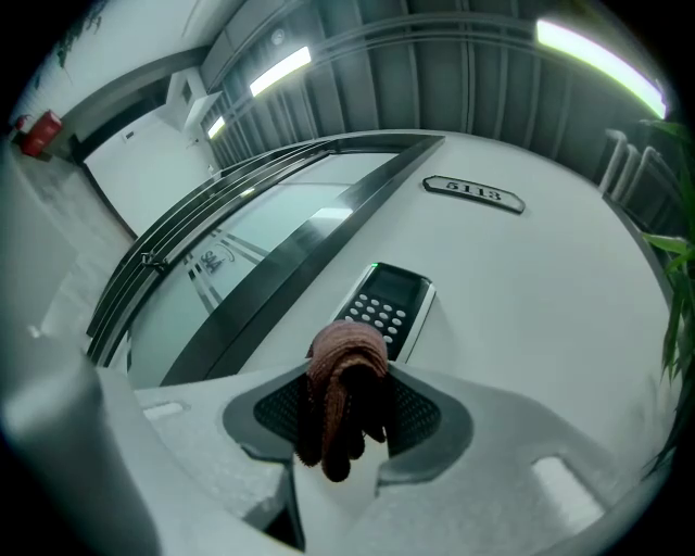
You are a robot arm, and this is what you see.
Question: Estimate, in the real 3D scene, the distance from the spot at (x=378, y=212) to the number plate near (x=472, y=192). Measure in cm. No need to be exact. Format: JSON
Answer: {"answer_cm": 25}

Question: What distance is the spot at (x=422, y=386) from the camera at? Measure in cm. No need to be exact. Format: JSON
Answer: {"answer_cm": 7}

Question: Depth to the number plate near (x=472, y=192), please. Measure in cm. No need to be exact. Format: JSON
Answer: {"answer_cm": 32}

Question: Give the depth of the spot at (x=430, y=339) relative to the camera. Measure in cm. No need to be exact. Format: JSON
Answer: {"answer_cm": 16}

